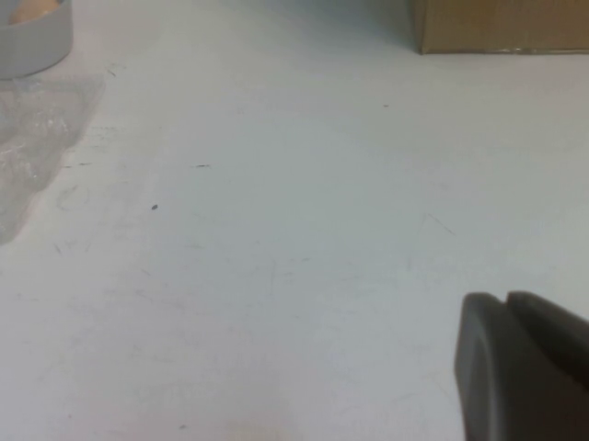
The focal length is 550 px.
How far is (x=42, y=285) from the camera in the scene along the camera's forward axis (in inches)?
12.00

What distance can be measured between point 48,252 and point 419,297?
209 mm

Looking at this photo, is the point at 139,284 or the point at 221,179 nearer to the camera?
the point at 139,284

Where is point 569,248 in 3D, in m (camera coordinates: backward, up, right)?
(-0.290, -0.011, 0.146)

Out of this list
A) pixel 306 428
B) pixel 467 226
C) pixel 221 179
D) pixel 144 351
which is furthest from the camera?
pixel 221 179

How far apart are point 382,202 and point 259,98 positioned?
0.148 metres

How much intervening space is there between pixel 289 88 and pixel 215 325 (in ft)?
0.746

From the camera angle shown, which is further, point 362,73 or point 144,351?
point 362,73

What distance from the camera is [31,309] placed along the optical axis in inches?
11.53

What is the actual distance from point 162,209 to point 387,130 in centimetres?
16.3

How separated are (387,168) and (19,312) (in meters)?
0.228

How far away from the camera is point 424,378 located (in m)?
0.242

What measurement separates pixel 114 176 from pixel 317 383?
0.676 ft

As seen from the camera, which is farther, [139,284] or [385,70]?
[385,70]

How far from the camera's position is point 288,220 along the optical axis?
32.8 cm

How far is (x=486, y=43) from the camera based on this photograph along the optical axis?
1.472ft

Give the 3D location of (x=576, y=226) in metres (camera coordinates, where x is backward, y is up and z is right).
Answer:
(-0.302, 0.000, 0.156)

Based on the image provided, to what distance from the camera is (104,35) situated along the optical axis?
1.693 feet

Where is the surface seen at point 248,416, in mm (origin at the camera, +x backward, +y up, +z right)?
(-237, -81, -16)

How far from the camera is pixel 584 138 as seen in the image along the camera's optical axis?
36.2cm

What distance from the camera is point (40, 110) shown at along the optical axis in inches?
16.53

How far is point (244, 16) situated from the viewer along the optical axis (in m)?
0.527

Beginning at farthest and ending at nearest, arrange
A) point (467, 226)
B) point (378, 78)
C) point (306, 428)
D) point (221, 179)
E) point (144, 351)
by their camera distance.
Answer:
1. point (378, 78)
2. point (221, 179)
3. point (467, 226)
4. point (144, 351)
5. point (306, 428)
